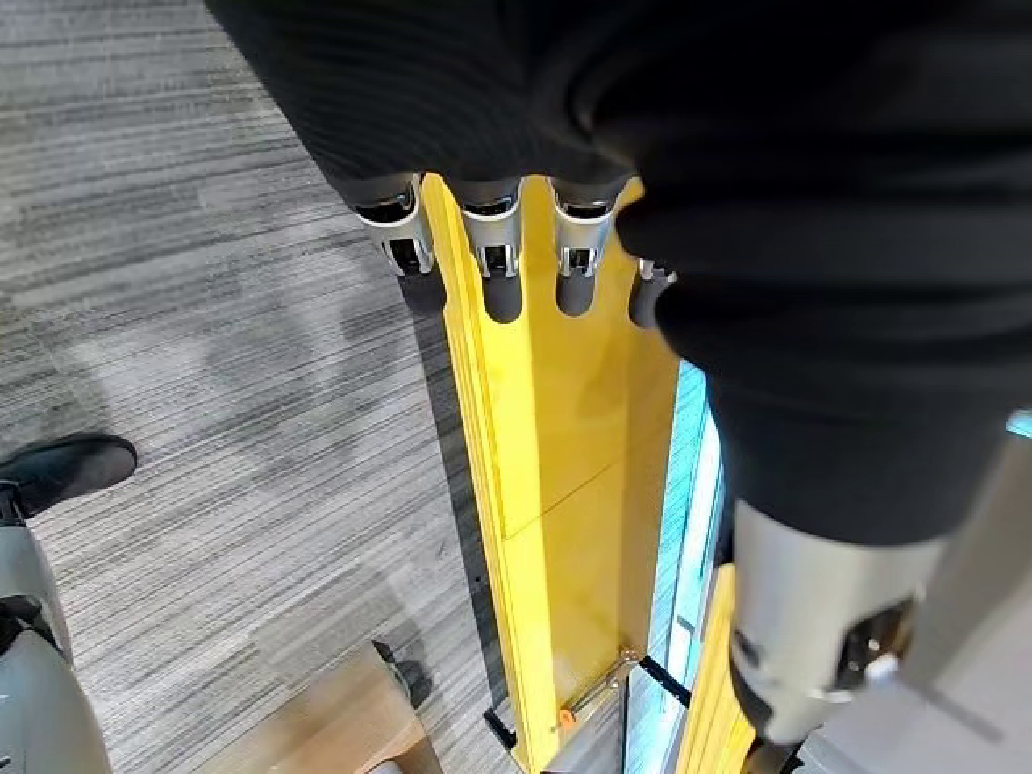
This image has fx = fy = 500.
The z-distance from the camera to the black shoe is 0.539 m.
